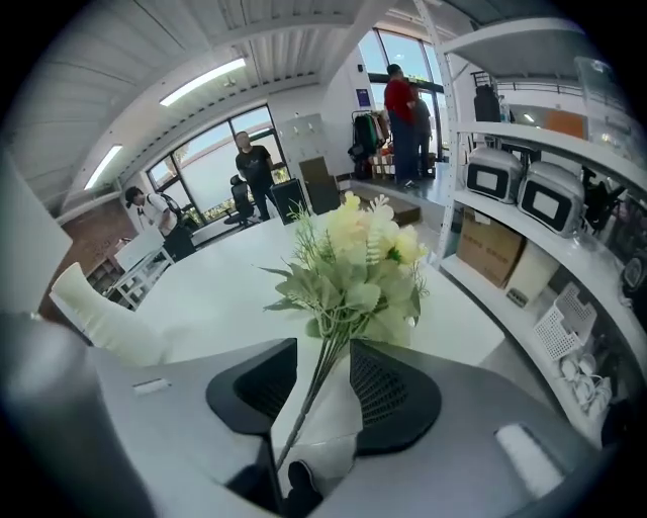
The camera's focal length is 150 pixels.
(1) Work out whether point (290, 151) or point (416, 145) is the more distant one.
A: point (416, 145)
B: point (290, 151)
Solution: B
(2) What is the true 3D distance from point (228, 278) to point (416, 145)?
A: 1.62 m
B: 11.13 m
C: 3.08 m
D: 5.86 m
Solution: C
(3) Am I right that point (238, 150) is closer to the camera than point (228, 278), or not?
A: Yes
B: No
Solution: B
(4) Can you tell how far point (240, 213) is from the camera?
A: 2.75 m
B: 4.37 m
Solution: A
